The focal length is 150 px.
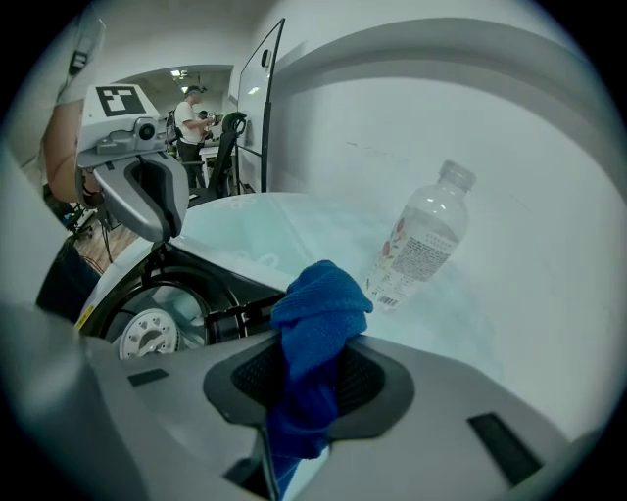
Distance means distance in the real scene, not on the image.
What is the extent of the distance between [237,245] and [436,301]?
456 mm

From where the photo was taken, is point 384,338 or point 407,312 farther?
point 407,312

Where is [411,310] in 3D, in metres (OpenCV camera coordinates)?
(0.188, 0.108, 0.243)

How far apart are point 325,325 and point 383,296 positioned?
0.161 meters

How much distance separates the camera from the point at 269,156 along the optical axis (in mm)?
1401

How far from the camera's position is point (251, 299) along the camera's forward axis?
5.01 inches

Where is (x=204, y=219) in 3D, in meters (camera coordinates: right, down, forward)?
(-0.304, -0.097, 0.353)

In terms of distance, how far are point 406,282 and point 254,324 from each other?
0.595 ft

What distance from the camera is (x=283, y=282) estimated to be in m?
0.149

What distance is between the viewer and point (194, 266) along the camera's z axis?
14.0 cm

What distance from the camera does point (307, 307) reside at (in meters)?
0.080

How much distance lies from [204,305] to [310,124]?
3.722 ft

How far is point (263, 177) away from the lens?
85.5 cm

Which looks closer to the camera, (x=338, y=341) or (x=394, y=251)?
(x=338, y=341)

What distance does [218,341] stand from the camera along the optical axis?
0.091 meters

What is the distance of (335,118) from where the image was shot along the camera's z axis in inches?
24.77

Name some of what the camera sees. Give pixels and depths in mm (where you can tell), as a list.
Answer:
- cloth (318, 313): 78 mm
- person (190, 112)

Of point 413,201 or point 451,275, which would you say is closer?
point 413,201
